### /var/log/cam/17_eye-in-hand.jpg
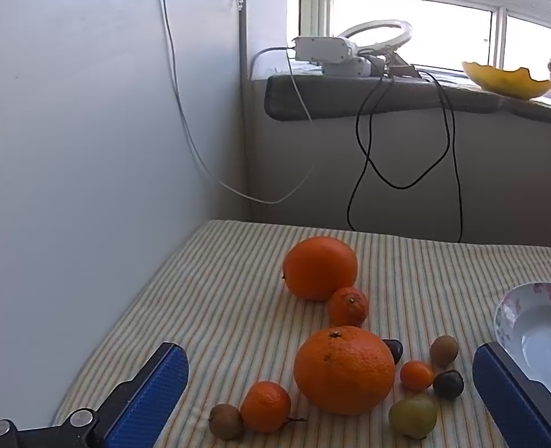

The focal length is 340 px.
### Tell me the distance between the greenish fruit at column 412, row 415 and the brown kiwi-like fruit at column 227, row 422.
~13.4 cm

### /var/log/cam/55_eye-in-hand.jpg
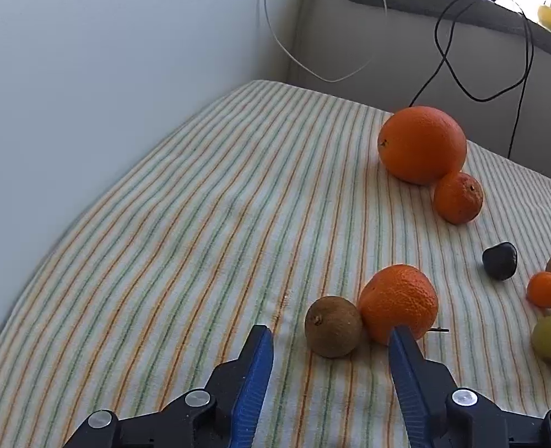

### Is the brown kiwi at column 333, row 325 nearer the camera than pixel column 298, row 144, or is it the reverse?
The brown kiwi at column 333, row 325

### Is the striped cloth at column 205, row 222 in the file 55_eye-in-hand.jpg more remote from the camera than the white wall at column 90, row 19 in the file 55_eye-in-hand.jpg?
Yes

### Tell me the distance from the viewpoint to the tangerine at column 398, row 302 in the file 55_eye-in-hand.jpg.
~14.2 cm

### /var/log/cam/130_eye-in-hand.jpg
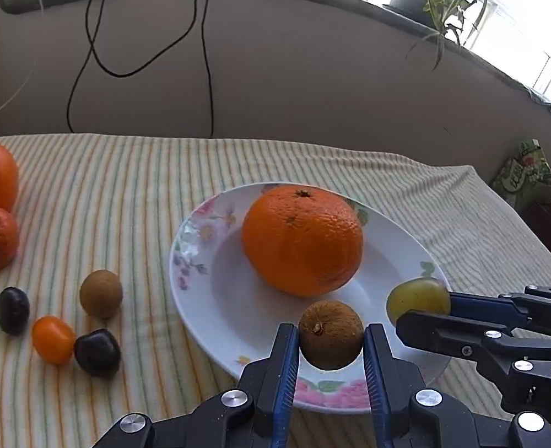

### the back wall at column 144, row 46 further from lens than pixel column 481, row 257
Yes

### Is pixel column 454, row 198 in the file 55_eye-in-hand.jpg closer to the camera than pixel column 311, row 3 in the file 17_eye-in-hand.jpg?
Yes

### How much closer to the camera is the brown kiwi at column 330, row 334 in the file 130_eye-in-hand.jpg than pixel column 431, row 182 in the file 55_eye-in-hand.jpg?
13.6 cm

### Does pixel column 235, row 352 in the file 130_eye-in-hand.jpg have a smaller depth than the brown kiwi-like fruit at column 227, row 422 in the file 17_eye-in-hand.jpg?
Yes

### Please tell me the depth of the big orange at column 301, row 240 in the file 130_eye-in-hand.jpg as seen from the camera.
~18.7 cm

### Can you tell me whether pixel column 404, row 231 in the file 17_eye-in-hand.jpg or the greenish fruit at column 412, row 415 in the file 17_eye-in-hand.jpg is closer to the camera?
The greenish fruit at column 412, row 415 in the file 17_eye-in-hand.jpg

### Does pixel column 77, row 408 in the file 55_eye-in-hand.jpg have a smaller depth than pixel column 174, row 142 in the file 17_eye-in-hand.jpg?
Yes

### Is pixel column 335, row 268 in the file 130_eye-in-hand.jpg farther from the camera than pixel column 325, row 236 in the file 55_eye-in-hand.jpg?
No

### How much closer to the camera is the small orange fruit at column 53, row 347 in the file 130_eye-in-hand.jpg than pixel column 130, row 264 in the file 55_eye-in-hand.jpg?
4.5 cm

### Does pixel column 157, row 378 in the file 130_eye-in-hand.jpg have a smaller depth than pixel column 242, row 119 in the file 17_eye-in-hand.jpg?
Yes

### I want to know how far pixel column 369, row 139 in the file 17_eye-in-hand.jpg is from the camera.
~56.6 cm

